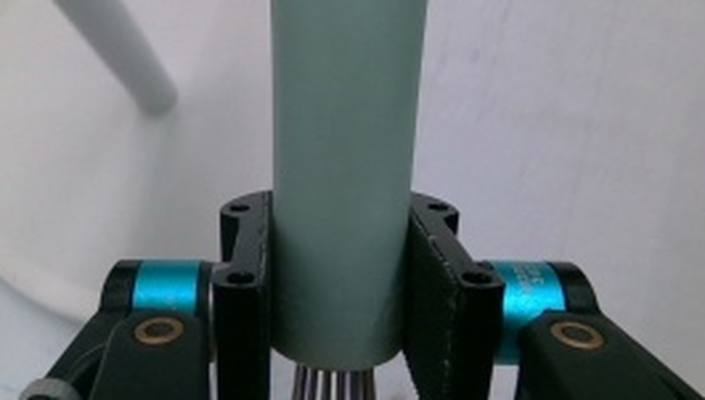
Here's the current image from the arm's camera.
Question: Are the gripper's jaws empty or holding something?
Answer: The jaws are closed around a handle and holding it.

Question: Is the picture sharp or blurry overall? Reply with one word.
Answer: Blurry

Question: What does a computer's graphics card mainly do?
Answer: It processes and produces the images shown on the screen.

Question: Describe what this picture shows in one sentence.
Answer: A black gripper with bright blue parts holds a grey-green rod-shaped handle with several thin metal wires coming out of its end, against a pale background.

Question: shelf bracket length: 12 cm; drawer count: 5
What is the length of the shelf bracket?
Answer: 12 cm

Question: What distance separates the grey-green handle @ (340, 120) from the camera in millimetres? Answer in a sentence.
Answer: I'd say 81 mm.

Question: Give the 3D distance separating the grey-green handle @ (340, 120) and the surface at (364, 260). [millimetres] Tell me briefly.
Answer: Roughly 22 mm in a straight line.

